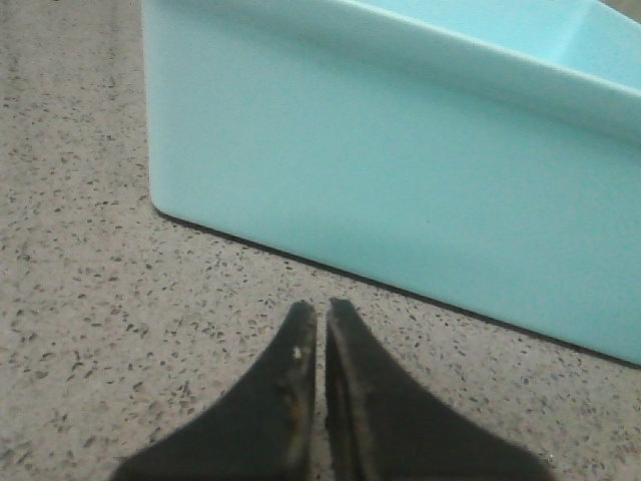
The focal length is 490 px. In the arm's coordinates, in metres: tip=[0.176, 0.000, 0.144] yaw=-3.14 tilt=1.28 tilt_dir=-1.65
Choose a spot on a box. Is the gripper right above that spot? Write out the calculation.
Box: pixel (400, 180)
Where the gripper would land: (271, 451)
Error right in the image ≈ 0.024 m
Error up in the image ≈ 0.069 m
Image right, in the arm's axes = (cos(yaw), sin(yaw)) = (cos(-3.14), sin(-3.14)) = (-1.000, -0.002)
Image up, in the arm's axes = (-sin(yaw), cos(yaw)) = (0.002, -1.000)
Move = error right × image right + error up × image up = 0.024 × (-1.000, -0.002) + 0.069 × (0.002, -1.000) = (-0.024, -0.069) m
Goal = tip + move = (0.176, 0.000) + (-0.024, -0.069) = (0.152, -0.069) m
Distance to move = √((-0.024)² + (-0.069)²) = 0.073 m
Lined up (within 0.02 m)? 0.073 ≥ 0.02, so no
